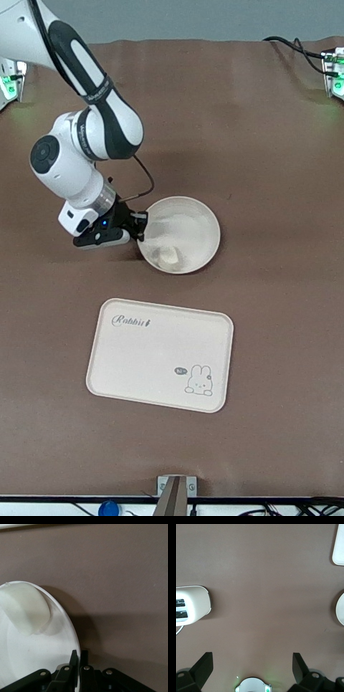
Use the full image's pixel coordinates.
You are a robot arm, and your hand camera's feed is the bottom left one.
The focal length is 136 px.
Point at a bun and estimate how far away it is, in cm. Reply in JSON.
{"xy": [23, 608], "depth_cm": 13.8}
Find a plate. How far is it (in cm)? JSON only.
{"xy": [18, 664], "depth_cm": 19.6}
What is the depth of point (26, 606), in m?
0.14
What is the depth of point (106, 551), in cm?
15.2
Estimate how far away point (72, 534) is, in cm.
16.7
